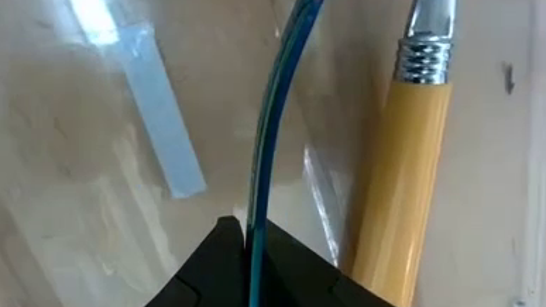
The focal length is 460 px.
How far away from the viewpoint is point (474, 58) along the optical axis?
0.388 ft

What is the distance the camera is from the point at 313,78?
11.2 cm

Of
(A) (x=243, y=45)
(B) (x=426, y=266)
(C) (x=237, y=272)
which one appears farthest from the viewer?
(B) (x=426, y=266)

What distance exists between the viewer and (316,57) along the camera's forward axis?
11.1 centimetres

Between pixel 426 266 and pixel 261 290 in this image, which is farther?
pixel 426 266

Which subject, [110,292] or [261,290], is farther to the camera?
[110,292]

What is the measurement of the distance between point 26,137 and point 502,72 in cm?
11.8

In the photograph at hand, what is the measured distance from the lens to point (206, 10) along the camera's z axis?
0.10 metres

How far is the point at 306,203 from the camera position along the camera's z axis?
124 millimetres

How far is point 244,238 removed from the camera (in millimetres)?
95

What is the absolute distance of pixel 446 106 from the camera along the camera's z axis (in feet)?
0.37

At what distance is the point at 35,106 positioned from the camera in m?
0.10

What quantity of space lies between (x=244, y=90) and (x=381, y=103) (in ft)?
0.11

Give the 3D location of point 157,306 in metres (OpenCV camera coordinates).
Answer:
(-0.017, 0.022, 0.064)

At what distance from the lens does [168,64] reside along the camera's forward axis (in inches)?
4.22

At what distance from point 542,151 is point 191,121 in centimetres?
9.1

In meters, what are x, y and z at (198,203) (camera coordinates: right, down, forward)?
(-0.020, 0.013, 0.120)

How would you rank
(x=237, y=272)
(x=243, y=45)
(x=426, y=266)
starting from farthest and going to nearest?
(x=426, y=266), (x=243, y=45), (x=237, y=272)

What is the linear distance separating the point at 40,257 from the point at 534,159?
0.14m

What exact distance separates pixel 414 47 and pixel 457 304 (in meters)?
0.08

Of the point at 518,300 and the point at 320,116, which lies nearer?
the point at 320,116

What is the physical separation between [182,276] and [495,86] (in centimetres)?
9.1

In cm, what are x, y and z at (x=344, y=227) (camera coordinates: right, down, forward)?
(1.9, 2.0, 12.8)
